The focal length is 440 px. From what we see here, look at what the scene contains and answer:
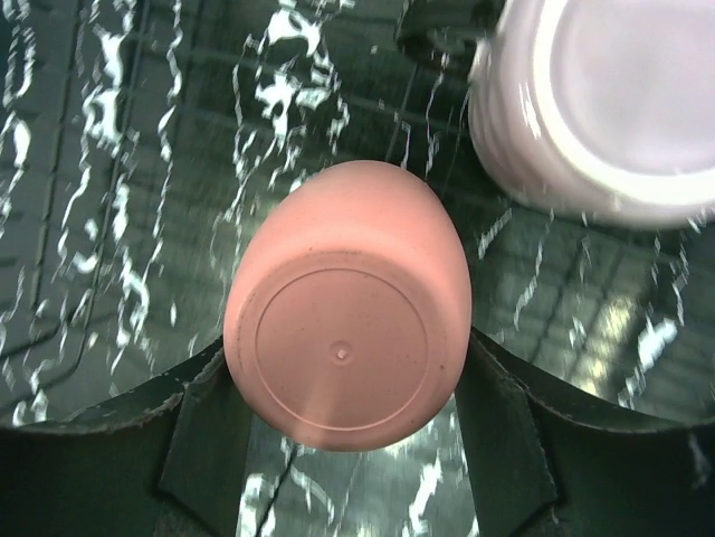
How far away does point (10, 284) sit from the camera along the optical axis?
27.2 cm

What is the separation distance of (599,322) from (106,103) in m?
0.292

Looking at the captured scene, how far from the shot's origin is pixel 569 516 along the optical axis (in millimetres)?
66

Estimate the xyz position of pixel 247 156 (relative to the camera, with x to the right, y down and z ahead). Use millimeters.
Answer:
(-62, -63, 236)

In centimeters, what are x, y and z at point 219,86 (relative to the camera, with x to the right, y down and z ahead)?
(-7.6, -9.9, 23.1)

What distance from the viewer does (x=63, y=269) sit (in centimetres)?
26.4

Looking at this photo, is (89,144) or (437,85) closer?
(437,85)

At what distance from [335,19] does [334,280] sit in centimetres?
17.9

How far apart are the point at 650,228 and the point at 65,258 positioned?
0.326m

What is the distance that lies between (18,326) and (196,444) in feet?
0.877

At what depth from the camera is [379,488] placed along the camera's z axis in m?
0.260

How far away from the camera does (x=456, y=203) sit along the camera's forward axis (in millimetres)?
224

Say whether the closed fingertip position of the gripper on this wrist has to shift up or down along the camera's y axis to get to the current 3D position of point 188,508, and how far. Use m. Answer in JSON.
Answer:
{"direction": "down", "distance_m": 0.025}

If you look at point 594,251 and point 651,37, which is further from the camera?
point 594,251

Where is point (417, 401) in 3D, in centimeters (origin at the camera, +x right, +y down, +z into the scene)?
(1.3, 2.9, 9.9)

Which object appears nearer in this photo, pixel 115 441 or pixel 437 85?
pixel 115 441

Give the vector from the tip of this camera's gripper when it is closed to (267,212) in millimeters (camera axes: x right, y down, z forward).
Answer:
(-50, -53, 90)

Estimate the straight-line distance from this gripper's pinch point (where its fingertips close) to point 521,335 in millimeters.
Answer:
120

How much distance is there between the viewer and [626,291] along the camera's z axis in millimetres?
219

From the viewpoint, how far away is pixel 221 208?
0.243m

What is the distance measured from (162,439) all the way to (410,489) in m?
0.219

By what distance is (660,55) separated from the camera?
10.5 cm

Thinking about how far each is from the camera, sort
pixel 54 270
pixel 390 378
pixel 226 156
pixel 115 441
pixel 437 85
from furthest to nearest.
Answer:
1. pixel 54 270
2. pixel 226 156
3. pixel 437 85
4. pixel 390 378
5. pixel 115 441

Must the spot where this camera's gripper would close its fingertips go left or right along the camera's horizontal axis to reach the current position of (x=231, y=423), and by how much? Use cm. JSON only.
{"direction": "left", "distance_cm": 3.0}

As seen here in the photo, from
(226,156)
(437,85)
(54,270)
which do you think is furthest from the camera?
(54,270)

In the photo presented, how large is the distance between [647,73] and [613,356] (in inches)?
6.42

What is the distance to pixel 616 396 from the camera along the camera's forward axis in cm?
23.0
